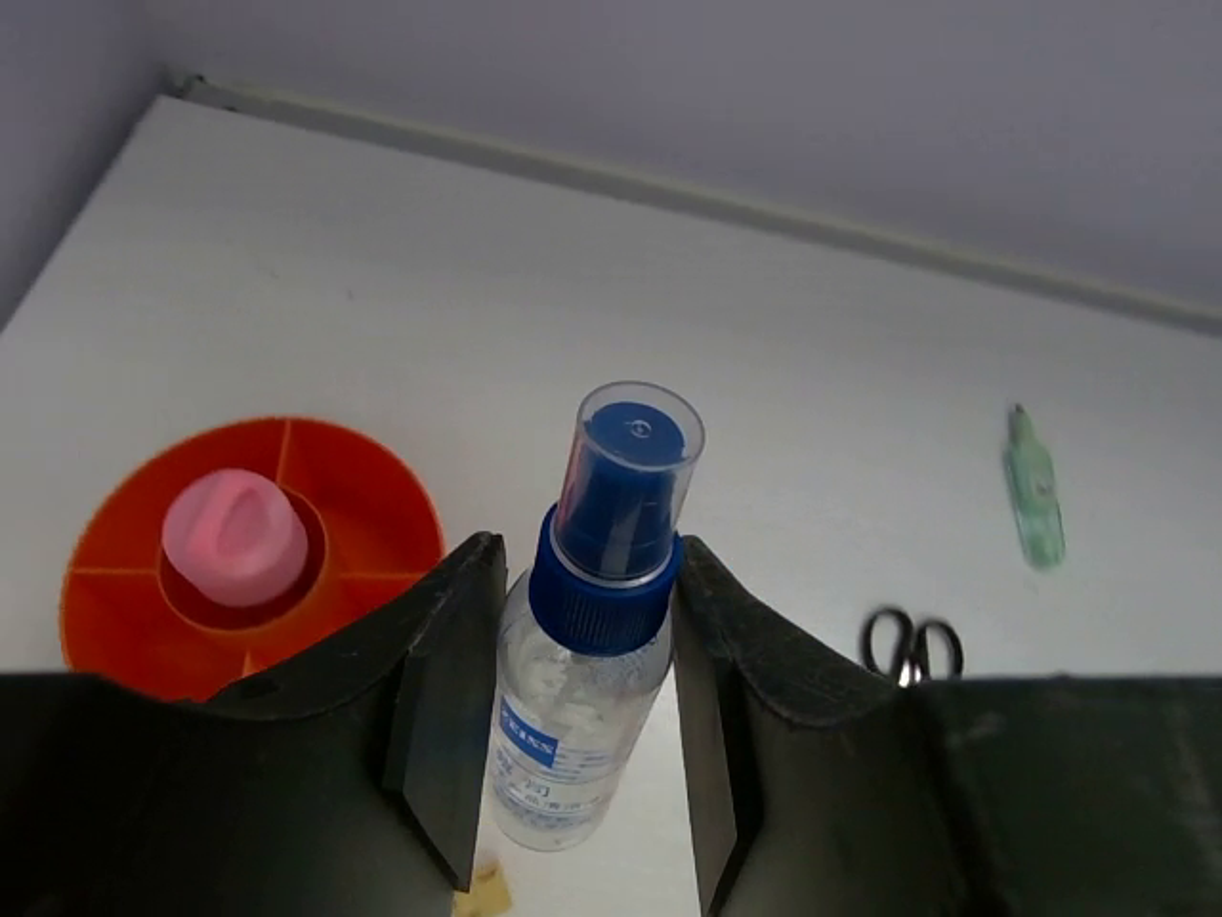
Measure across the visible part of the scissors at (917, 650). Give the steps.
Physical span ≈ 6.3 cm
Endpoints: (859, 635), (962, 663)
Span in the image = sqrt((962 - 859)^2 + (663 - 635)^2) = 107 px
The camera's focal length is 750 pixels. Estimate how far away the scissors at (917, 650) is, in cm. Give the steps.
Depth = focal length * physical span / span in the image = 750 * 6.3 / 107 = 44.2 cm
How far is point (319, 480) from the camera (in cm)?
35.6
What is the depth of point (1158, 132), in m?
0.476
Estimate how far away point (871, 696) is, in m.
0.071
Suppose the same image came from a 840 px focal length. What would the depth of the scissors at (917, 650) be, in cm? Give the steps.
Depth = focal length * physical span / span in the image = 840 * 6.3 / 107 = 49.5 cm
